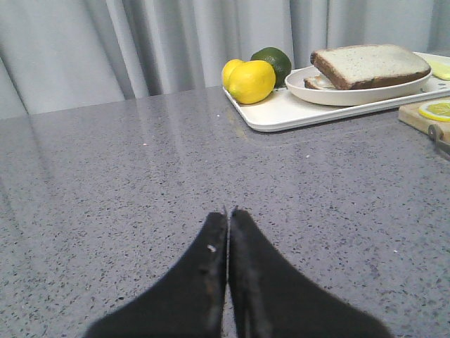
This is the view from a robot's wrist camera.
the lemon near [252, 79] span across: 2.8 in
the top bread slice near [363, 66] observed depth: 18.2 in
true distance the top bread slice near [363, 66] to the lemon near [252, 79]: 6.0 in
